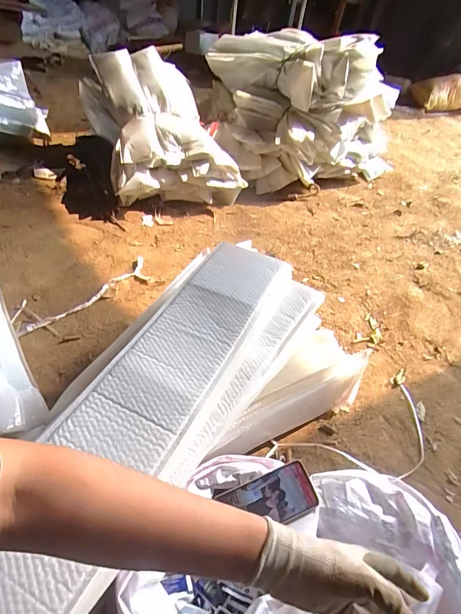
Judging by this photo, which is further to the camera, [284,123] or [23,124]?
[23,124]

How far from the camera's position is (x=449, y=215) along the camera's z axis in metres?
1.555

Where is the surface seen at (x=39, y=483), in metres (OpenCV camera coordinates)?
(-0.147, 0.135, 0.272)

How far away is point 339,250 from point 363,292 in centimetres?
23.9

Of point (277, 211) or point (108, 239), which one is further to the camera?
point (277, 211)

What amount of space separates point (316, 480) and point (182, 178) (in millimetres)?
1159

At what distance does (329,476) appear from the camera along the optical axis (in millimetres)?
651

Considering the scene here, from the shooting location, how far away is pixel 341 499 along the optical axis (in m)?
0.594

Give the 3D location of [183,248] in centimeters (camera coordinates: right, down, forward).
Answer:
(-17.0, -21.3, 128.9)

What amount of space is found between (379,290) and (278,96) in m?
0.906

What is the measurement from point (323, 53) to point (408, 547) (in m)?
1.469

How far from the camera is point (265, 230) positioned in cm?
139.1

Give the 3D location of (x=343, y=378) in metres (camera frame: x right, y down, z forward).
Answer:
(0.238, 0.151, 0.746)

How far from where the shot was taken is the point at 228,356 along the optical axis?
24.53 inches

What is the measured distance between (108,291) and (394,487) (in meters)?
0.907

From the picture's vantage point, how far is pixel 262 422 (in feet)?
2.269

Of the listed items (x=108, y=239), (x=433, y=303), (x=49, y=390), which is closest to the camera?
(x=49, y=390)

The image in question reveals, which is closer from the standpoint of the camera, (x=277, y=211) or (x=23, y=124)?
(x=277, y=211)

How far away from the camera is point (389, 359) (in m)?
1.010

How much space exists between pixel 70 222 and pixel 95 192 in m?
0.202

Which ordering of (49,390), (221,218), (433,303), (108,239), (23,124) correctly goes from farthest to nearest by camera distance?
1. (23,124)
2. (221,218)
3. (108,239)
4. (433,303)
5. (49,390)

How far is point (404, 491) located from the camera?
2.047 ft

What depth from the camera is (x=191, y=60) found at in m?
2.282
